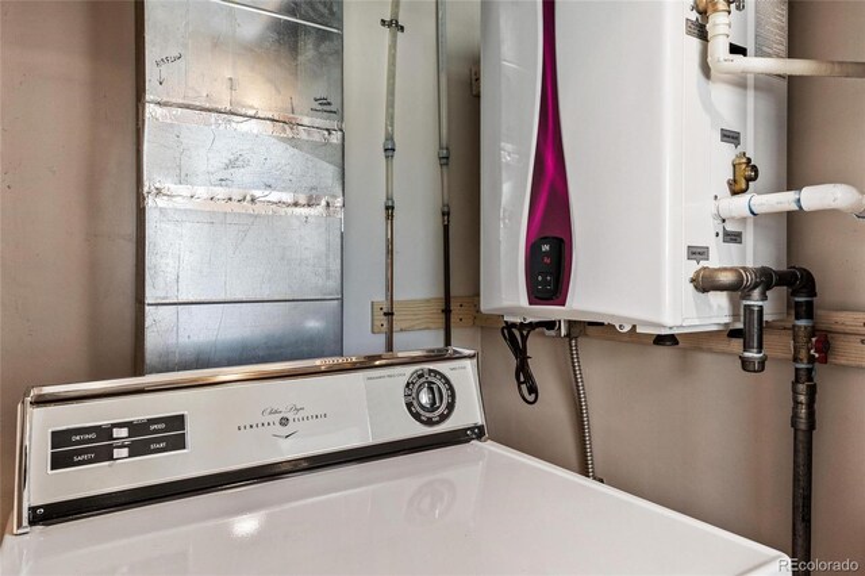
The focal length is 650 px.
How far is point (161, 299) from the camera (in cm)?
102.9
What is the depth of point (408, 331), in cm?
143.5
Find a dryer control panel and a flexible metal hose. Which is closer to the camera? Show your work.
Dryer control panel: at (234, 426), depth ~ 89.2 cm
Flexible metal hose: at (581, 407), depth ~ 121.4 cm
Depths: 89.2 < 121.4
Closer to the camera: dryer control panel
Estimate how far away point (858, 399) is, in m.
0.874
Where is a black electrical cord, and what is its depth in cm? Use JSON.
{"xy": [522, 357], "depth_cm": 131.4}
